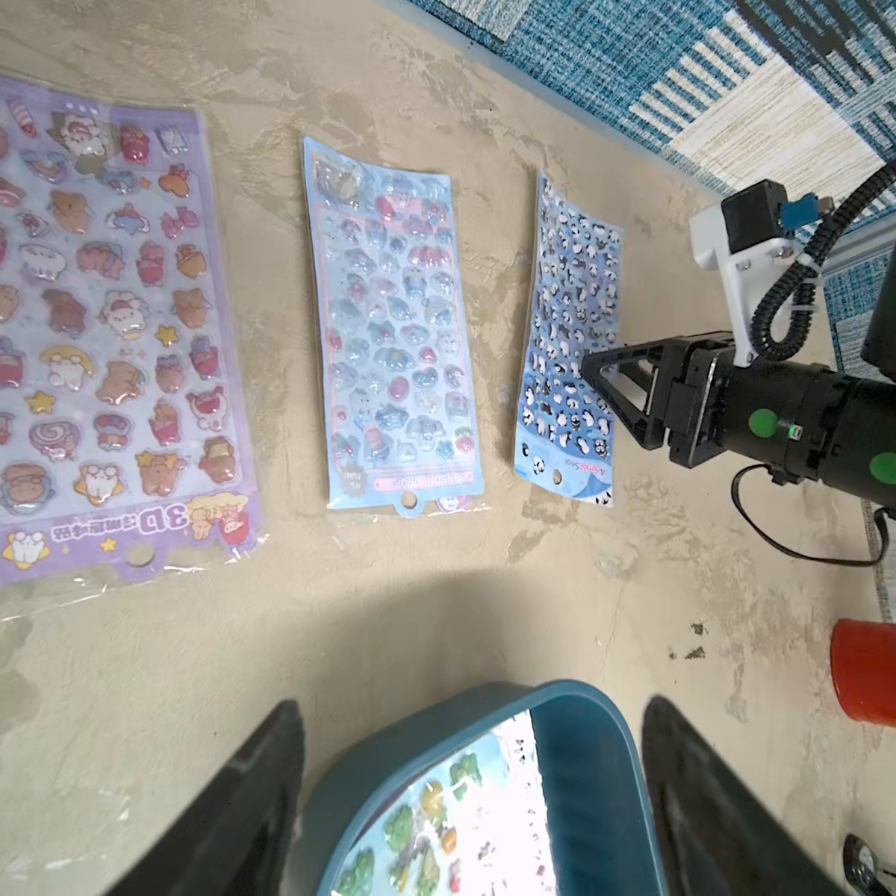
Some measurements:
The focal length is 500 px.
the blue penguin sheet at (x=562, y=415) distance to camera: 34.0 cm.
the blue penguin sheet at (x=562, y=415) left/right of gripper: Right.
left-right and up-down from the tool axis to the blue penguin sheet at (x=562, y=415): 5.8 cm right, 5.5 cm down.
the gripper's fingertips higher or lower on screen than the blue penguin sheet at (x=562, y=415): Lower.
